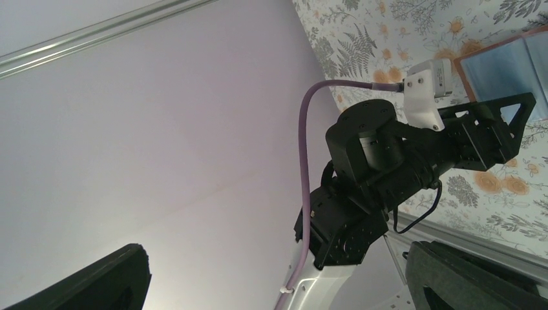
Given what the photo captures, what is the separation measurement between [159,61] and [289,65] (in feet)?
1.063

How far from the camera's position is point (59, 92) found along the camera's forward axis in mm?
618

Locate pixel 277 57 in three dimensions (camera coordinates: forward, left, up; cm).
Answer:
(73.2, -0.6, 26.5)

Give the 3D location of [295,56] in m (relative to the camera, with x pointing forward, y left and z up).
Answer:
(0.744, -0.055, 0.271)

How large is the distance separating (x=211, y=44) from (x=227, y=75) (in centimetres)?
8.3

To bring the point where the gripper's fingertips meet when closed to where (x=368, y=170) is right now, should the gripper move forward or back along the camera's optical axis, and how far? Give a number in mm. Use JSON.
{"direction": "forward", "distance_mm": 186}

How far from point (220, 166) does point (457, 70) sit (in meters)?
0.526

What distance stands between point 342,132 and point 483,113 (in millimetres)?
152

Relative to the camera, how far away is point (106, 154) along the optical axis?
0.641 m

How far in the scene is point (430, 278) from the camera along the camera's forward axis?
8.3 centimetres

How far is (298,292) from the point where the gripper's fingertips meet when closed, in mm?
255

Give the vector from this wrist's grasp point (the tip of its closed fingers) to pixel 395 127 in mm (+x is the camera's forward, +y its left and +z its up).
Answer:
(173, -115, 63)

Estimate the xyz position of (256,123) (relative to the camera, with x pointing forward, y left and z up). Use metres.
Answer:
(0.723, 0.048, 0.088)

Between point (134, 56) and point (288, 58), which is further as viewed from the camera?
point (288, 58)

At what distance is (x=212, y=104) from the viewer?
0.694 m

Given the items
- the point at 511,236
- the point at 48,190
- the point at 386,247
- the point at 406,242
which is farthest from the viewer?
the point at 386,247

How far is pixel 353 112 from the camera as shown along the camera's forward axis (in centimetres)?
28.9

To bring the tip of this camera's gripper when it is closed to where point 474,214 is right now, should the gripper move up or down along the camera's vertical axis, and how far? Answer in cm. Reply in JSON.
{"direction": "down", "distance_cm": 6.7}

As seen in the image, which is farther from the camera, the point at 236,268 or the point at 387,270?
the point at 387,270

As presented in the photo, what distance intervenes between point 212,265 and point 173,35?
1.893 feet

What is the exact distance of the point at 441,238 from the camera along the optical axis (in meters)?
0.598

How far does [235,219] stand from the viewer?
71.4cm

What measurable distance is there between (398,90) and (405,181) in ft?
0.392

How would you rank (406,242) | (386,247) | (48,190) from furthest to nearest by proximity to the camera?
1. (386,247)
2. (406,242)
3. (48,190)

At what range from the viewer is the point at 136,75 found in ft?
2.137

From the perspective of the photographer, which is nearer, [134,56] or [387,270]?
[134,56]

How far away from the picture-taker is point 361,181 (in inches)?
11.15
